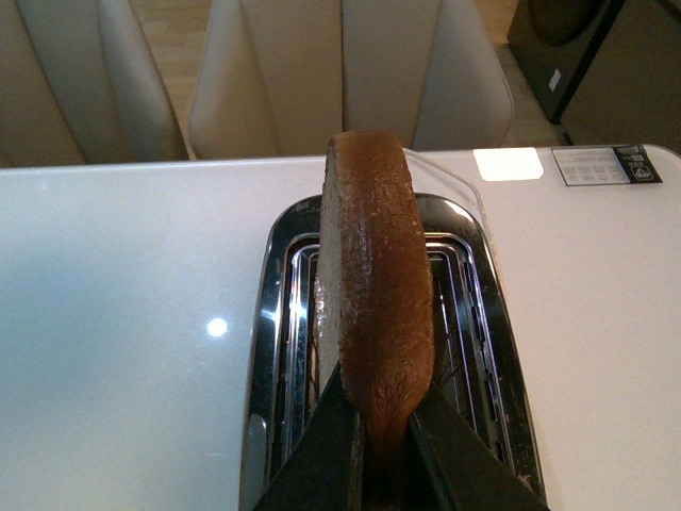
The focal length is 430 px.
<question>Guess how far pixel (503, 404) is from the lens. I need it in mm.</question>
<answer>Depth: 227 mm.</answer>
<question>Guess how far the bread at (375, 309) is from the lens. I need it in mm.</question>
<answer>Depth: 78 mm.</answer>
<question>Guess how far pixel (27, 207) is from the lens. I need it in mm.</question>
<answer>Depth: 545 mm.</answer>
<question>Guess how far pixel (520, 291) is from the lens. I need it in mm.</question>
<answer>Depth: 482 mm.</answer>
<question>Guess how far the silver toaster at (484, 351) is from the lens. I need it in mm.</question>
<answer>Depth: 244 mm.</answer>
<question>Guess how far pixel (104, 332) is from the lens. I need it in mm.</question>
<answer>Depth: 452 mm.</answer>
